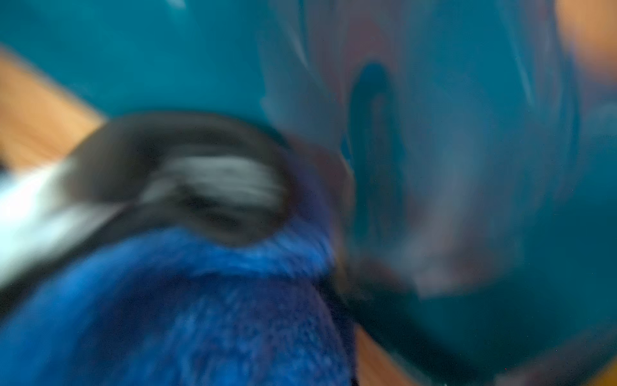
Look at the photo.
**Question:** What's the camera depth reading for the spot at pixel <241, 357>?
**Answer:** ~65 millimeters.

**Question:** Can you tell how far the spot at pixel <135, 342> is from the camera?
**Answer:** ~62 millimeters.

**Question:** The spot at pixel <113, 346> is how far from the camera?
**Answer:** ~61 millimeters.

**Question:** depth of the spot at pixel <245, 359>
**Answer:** ~65 millimeters.

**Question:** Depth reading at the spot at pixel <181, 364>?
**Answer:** ~61 millimeters.

